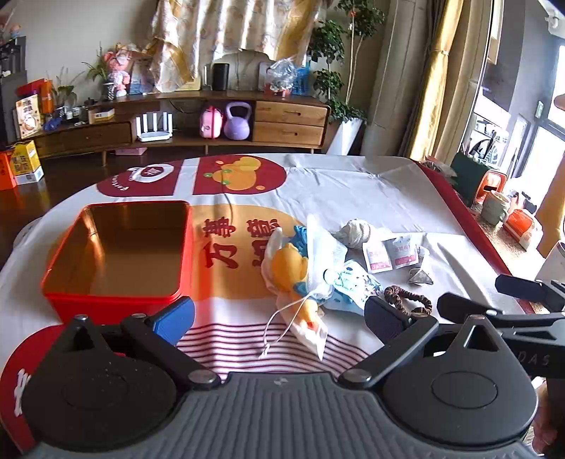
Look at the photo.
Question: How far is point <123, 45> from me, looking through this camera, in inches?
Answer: roughly 50.0 inches

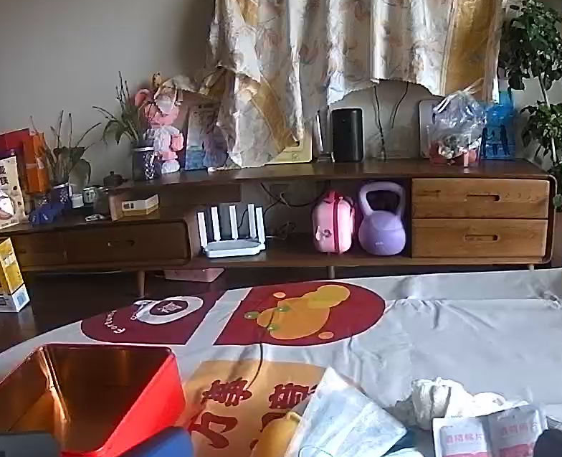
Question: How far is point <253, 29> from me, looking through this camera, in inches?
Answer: roughly 79.3 inches

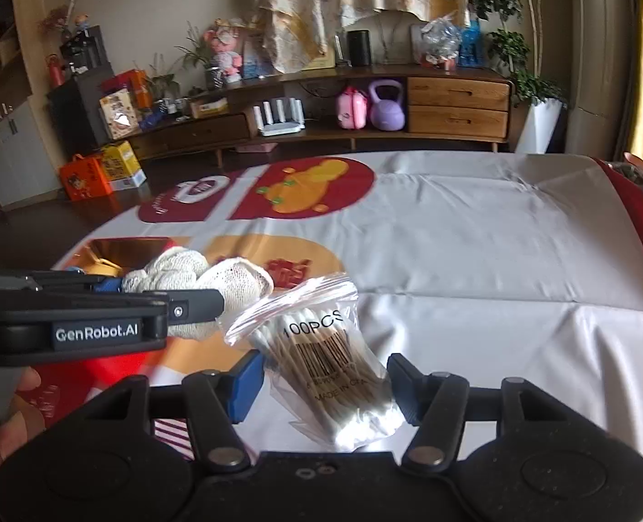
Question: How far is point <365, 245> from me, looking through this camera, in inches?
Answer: roughly 16.2 inches

